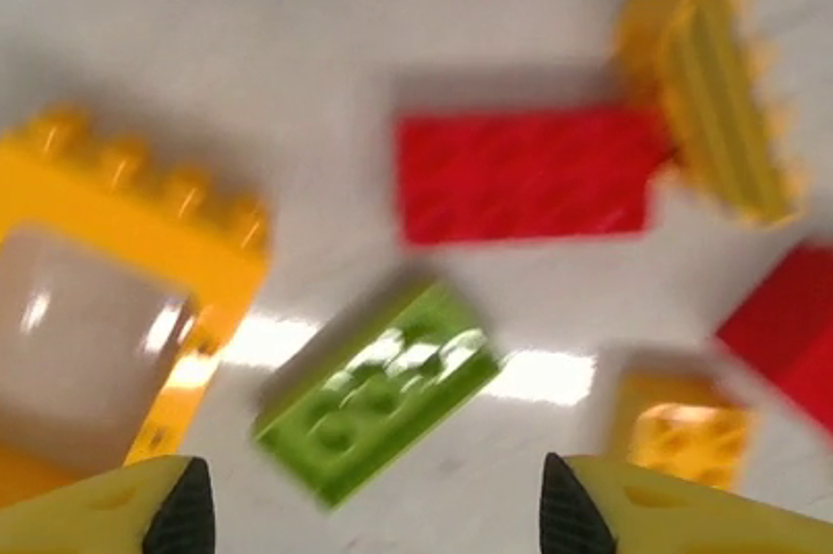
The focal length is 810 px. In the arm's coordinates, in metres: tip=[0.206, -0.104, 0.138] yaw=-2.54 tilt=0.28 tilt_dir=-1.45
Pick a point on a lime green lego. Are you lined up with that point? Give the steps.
Lime green lego: pixel (393, 373)
Where the gripper would land: (310, 231)
Offset right in the image ≈ 0.020 m
Offset up in the image ≈ -0.037 m
Image right, in the arm's axes = (cos(yaw), sin(yaw)) = (cos(-2.54), sin(-2.54)) = (-0.824, -0.566)
Image up, in the arm's axes = (-sin(yaw), cos(yaw)) = (0.566, -0.824)
Move = offset right × image right + offset up × image up = 0.020 × (-0.824, -0.566) + (-0.037) × (0.566, -0.824) = (-0.037, 0.019) m
New position = tip + move = (0.206, -0.104) + (-0.037, 0.019) = (0.169, -0.085) m
Length of the move = √((-0.037)² + 0.019²) = 0.042 m
Lined up (within 0.02 m)? 0.042 ≥ 0.02, so no
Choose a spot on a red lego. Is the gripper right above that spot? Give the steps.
Red lego: pixel (825, 331)
Where the gripper would land: (310, 231)
Offset right in the image ≈ 0.126 m
Offset up in the image ≈ -0.023 m
Image right, in the arm's axes = (cos(yaw), sin(yaw)) = (cos(-2.54), sin(-2.54)) = (-0.824, -0.566)
Image up, in the arm's axes = (-sin(yaw), cos(yaw)) = (0.566, -0.824)
Move = offset right × image right + offset up × image up = 0.126 × (-0.824, -0.566) + (-0.023) × (0.566, -0.824) = (-0.117, -0.052) m
New position = tip + move = (0.206, -0.104) + (-0.117, -0.052) = (0.089, -0.156) m
Length of the move = √((-0.117)² + (-0.052)²) = 0.128 m
Lined up (within 0.02 m)? 0.128 ≥ 0.02, so no
